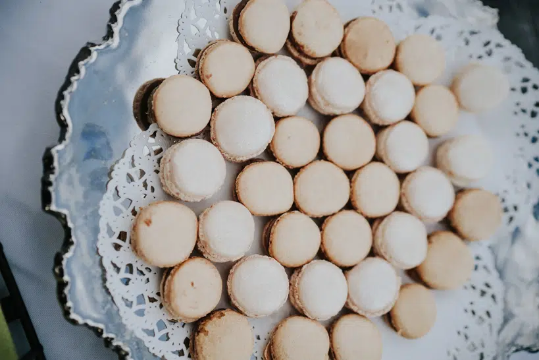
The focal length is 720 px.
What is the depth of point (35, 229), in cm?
50.0
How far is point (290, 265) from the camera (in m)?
0.50
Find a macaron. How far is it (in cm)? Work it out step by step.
Location: (164, 233)
Opposite edges: (138, 256), (191, 210)
Apparent size = √((191 - 138)² + (256 - 210)²) = 70 px
Actual size ≈ 4.5 cm
Distance = focal length × actual size / apparent size = 720 × 4.5 / 70 = 46.3 cm
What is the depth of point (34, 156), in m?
0.50
